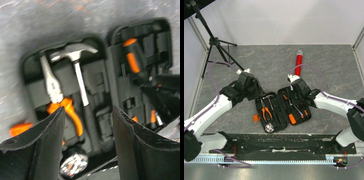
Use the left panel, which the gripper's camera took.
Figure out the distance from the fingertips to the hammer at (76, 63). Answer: approximately 120 millimetres
